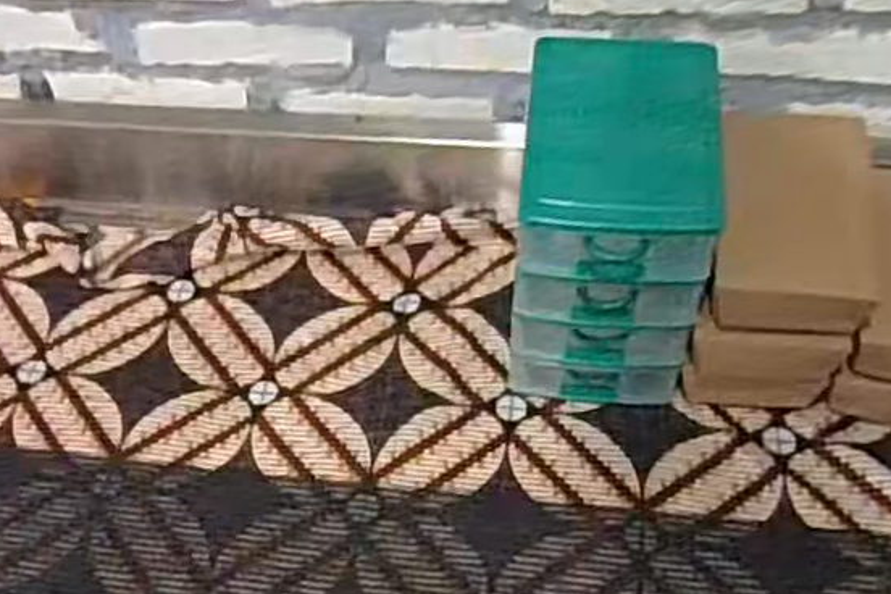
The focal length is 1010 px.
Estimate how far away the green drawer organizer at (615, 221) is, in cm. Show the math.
Endpoints: (632, 39), (609, 405)
Actual size ≈ 28.7 cm
Size in the image = sqrt((632 - 609)^2 + (405 - 39)^2) = 367 px
Distance = focal length * actual size / size in the image = 1010 * 28.7 / 367 = 79.0 cm
